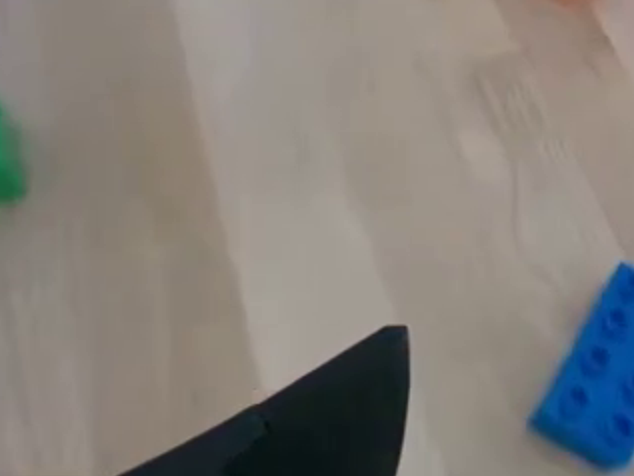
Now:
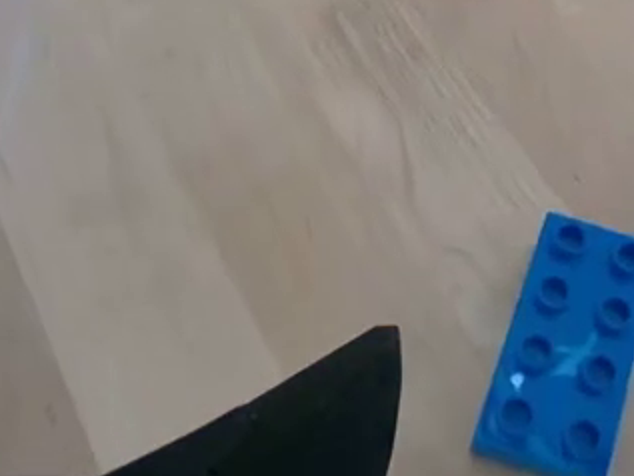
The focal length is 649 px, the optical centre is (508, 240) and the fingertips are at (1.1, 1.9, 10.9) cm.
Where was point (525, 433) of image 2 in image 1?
[579, 413]
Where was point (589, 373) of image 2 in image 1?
[631, 382]
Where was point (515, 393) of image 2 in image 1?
[578, 383]
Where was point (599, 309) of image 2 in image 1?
out of view
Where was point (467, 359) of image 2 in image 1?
[537, 353]
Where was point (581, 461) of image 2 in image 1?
[615, 443]
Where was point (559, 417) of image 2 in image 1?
[605, 408]
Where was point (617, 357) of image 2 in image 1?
out of view
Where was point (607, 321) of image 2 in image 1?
out of view
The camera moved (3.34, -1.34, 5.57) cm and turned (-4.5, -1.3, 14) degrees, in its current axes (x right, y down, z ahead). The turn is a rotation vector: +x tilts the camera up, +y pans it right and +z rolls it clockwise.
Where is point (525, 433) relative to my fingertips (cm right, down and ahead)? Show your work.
Match in image 1: (579, 413)
Lens distortion: small
Without the rotation = (579, 413) rotated by (4.5, 1.3, -14) degrees = (626, 337)
Parallax in x = 626 − 525 = 101 px
Pixels from centre = 626 − 508 = 118 px
Depth = (focal length × move right − pixels from centre × move ahead) / parallax = (649 × 3.34 − 118 × 5.57) / 101 = (2167.66 − 657.26) / 101 = 1510.4 / 101 = 15.0 cm
Right of the camera = (x − centre x) × depth / focal length = (525 − 508) × 15.0 / 649 = 0.4 cm
Down from the camera = (y − centre y) × depth / focal length = (433 − 240) × 15.0 / 649 = 4.5 cm
Offset = (right, down, depth) − fingertips = (0.4, 4.5, 15.0) − (1.1, 1.9, 10.9) = (-0.7, 2.6, 4.1) cm
Between the fingers? no
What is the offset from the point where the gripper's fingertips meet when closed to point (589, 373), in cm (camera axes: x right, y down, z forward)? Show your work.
Match in image 1: (631, 382)
Lens distortion: small
Without the rotation = (631, 382) rotated by (4.5, 1.3, -14) degrees = (669, 295)
Parallax in x = 669 − 589 = 80 px
Pixels from centre = 669 − 508 = 161 px
Depth = (focal length × move right − pixels from centre × move ahead) / parallax = (649 × 3.34 − 161 × 5.57) / 80 = (2167.66 − 896.77) / 80 = 1270.89 / 80 = 15.9 cm
Right of the camera = (x − centre x) × depth / focal length = (589 − 508) × 15.9 / 649 = 2.0 cm
Down from the camera = (y − centre y) × depth / focal length = (373 − 240) × 15.9 / 649 = 3.3 cm
Offset = (right, down, depth) − fingertips = (2.0, 3.3, 15.9) − (1.1, 1.9, 10.9) = (0.9, 1.4, 5.0) cm
Between the fingers? no
